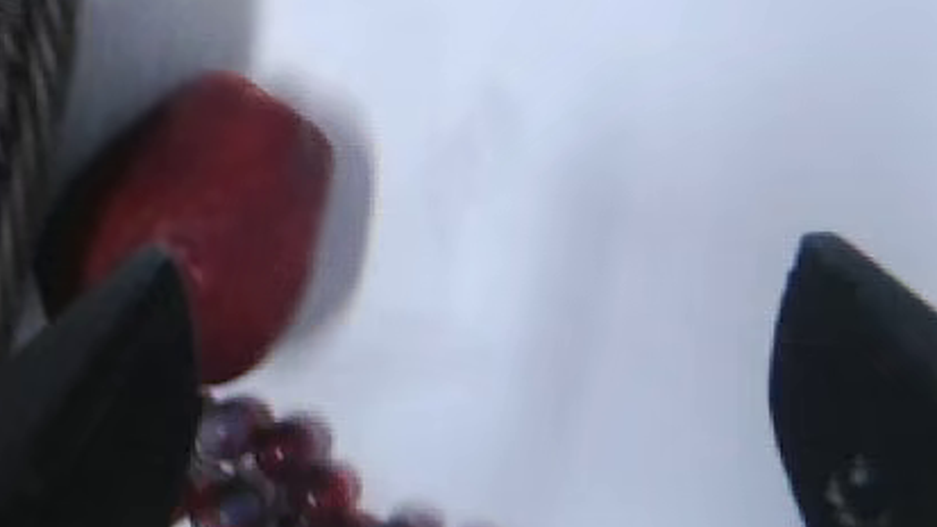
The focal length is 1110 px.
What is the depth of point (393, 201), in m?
0.347
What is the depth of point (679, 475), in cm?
35.2
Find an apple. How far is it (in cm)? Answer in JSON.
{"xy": [209, 212], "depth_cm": 28.1}
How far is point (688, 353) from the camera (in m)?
0.350
